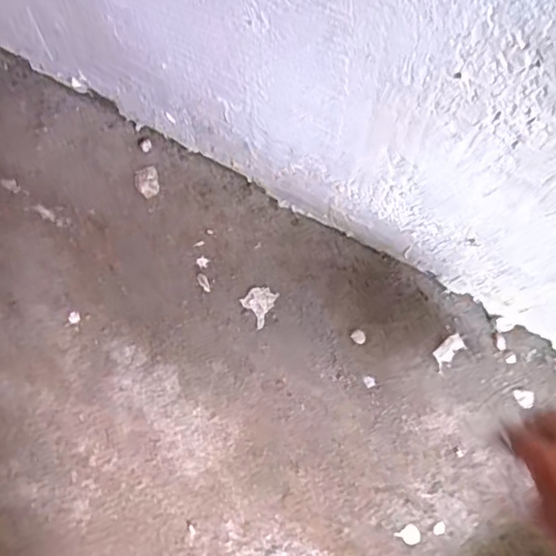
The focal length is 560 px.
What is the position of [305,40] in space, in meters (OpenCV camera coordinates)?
(0.019, -0.167, 0.391)

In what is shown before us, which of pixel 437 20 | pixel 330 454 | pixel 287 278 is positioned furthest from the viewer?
pixel 287 278

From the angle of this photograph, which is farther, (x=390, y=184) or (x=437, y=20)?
(x=390, y=184)

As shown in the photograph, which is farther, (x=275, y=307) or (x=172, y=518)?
(x=275, y=307)

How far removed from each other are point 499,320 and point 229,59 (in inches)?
14.63

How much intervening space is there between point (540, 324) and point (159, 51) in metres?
0.450

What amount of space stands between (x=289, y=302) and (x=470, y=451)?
0.767ft

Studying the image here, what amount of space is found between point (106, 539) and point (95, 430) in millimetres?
103

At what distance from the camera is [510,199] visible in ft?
1.377

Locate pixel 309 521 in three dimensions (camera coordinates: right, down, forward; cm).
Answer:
(3.0, 23.1, 52.9)

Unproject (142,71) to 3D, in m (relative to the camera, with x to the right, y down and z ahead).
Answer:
(-0.137, -0.209, 0.565)

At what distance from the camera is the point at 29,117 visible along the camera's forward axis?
70.3 centimetres

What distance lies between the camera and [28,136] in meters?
0.689

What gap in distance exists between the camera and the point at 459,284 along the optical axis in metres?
0.578

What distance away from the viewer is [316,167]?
0.539 m

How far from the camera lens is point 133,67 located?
0.565m

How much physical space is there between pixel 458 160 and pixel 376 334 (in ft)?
0.757

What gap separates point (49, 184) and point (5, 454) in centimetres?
30.8

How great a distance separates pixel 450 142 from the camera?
0.401m

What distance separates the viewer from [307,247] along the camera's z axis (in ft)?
2.047

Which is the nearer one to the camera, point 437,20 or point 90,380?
point 437,20

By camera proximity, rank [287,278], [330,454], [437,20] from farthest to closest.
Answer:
[287,278], [330,454], [437,20]

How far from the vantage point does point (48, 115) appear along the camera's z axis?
0.699m
